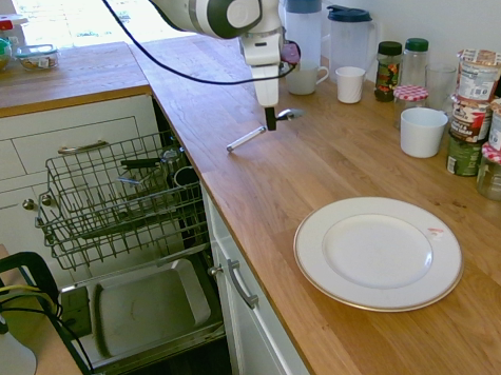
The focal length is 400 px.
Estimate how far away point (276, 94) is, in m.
0.748
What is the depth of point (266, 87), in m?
0.740
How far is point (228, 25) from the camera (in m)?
0.654
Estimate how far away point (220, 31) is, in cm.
65.7
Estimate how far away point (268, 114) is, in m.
0.863
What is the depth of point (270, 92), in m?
0.744
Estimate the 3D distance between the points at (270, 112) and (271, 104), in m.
0.100
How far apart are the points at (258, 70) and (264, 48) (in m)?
0.039
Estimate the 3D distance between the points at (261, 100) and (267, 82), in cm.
3.6
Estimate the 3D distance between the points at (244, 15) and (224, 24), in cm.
4.0
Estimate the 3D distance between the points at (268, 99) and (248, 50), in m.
0.094
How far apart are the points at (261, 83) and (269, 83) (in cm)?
1.5
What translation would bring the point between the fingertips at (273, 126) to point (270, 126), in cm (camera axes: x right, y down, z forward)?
-0.6, 0.1, -1.0
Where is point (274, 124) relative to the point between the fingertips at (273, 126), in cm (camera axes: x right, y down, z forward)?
0.4, -0.3, -1.3
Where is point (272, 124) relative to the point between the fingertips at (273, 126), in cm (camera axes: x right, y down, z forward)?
-0.1, -0.3, -1.4
